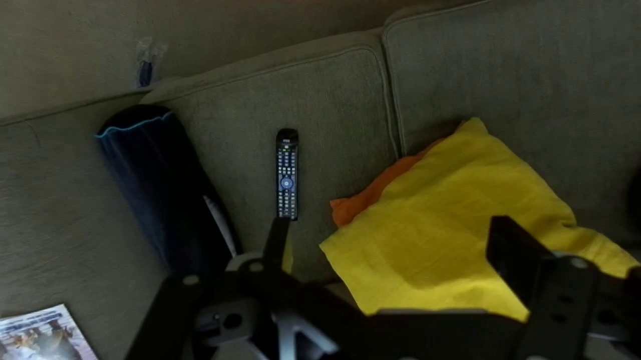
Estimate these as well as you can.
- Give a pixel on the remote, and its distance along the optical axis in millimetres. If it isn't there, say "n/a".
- 286,175, 819mm
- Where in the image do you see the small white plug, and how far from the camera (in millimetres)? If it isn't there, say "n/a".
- n/a
